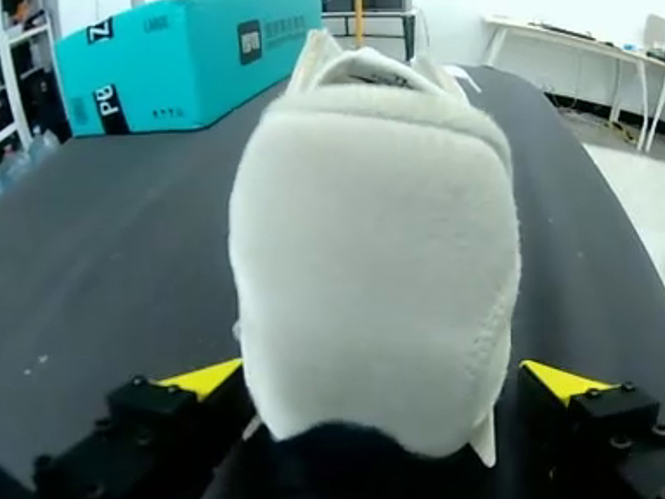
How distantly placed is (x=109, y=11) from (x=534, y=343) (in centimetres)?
360.6

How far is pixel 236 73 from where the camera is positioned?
1.338 feet

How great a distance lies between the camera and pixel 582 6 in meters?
1.904

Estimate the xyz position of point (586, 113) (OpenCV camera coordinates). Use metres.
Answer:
(2.206, -1.211, 2.487)

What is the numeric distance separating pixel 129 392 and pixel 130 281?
0.152 meters

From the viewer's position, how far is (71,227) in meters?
0.252

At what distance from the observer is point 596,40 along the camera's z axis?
1764 millimetres

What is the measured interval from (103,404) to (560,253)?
260mm

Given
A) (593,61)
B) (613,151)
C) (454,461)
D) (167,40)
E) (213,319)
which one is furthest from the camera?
(593,61)

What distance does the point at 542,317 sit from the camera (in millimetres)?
155

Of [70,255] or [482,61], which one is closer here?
[70,255]

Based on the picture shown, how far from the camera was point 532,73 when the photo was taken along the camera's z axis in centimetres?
249.5

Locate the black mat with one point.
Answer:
(80,281)

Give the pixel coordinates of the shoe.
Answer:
[373,248]

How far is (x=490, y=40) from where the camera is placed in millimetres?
2390

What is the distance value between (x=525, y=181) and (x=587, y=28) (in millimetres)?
3095

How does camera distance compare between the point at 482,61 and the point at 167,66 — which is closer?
the point at 167,66

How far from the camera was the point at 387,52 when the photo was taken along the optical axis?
9.068ft

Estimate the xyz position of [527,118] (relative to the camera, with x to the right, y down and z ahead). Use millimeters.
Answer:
(224, -154, 363)

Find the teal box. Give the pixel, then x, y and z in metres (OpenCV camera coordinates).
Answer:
(172, 51), at (-0.178, -0.206, 0.321)
